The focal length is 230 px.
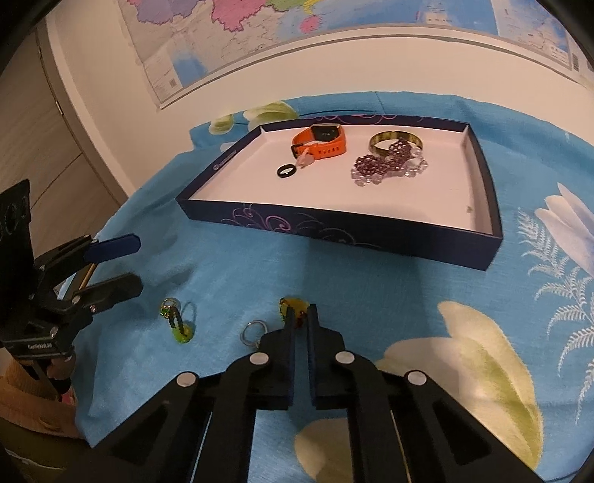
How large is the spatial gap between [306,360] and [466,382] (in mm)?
88

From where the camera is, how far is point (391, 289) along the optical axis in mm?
129

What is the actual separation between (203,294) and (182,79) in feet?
1.778

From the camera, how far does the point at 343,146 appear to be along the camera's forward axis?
0.807 feet

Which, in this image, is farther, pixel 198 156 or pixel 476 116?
pixel 198 156

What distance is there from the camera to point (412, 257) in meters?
0.138

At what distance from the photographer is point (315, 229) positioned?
0.538 ft

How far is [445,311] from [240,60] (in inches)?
19.14

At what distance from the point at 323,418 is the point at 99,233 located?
51.7 cm

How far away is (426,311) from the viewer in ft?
0.366

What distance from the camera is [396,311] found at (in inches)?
4.67

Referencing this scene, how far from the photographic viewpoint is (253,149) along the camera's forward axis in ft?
1.071

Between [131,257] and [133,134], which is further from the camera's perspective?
[133,134]

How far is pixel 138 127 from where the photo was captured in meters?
0.638

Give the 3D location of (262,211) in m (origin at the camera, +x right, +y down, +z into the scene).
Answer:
(-0.026, -0.023, 0.178)

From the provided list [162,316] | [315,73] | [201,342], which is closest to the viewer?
[201,342]

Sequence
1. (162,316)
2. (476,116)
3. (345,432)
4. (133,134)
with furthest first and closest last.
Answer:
(133,134) → (476,116) → (162,316) → (345,432)

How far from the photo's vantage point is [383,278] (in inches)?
5.32

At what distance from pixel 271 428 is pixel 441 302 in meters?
0.117

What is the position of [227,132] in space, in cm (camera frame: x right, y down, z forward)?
(-15.2, -24.1, 45.8)

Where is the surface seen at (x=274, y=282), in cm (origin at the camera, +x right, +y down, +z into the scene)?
(-1.5, 2.8, 15.8)

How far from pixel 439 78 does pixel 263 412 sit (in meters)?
0.408

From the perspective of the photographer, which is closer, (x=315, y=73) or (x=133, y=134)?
(x=315, y=73)
